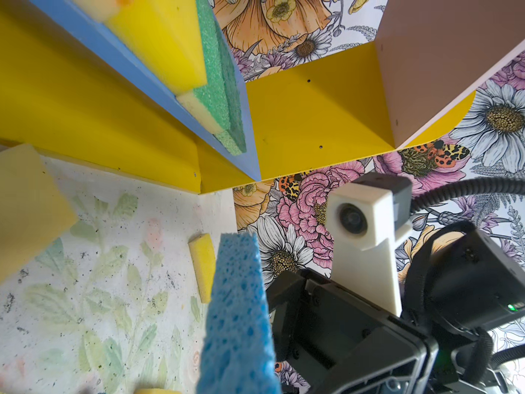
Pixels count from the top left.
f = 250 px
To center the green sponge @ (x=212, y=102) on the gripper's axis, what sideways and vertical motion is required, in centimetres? 2.3 centimetres to the left and 7.2 centimetres up, then it's aligned.
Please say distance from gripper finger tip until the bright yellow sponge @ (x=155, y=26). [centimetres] Something like 14.6 centimetres.
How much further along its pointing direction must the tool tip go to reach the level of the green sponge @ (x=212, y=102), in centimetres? Approx. 15.5 centimetres.
